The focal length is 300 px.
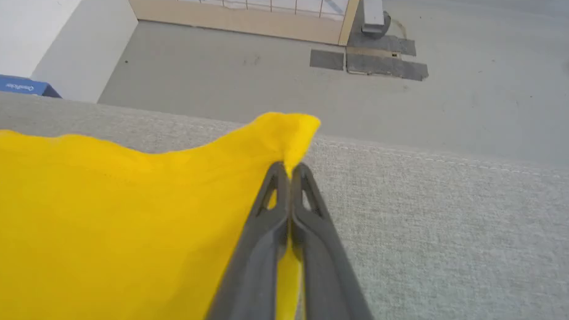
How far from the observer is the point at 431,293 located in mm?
129

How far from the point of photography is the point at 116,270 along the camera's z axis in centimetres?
13.0

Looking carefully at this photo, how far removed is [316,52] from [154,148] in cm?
54.0

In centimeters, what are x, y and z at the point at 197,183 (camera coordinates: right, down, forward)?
(-4.2, 1.1, 14.9)

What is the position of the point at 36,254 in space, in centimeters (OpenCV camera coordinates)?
(-10.9, 4.2, 13.1)

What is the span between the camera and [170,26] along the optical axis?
0.668 meters

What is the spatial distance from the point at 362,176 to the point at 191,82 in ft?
1.737

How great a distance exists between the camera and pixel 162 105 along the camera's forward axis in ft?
1.903

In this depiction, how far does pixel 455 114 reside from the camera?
59.5 centimetres

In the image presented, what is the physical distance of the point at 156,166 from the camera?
157 mm

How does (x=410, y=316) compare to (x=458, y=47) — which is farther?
(x=458, y=47)

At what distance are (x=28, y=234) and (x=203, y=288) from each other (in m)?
0.086

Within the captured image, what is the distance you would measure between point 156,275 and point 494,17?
90.2 cm

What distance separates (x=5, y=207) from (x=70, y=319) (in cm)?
6.8

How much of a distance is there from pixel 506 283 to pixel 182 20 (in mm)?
701

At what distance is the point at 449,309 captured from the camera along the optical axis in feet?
0.417

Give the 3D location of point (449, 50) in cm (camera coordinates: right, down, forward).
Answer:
(36.8, -24.5, 66.5)

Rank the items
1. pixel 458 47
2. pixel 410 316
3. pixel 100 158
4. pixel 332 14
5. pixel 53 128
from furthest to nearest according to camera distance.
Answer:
pixel 458 47
pixel 332 14
pixel 53 128
pixel 100 158
pixel 410 316

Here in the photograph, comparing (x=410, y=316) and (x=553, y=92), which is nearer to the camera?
(x=410, y=316)

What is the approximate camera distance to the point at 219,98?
595 millimetres

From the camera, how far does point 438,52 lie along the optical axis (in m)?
0.661

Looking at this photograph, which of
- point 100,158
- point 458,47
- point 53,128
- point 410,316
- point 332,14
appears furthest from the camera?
point 458,47

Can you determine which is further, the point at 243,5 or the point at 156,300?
the point at 243,5
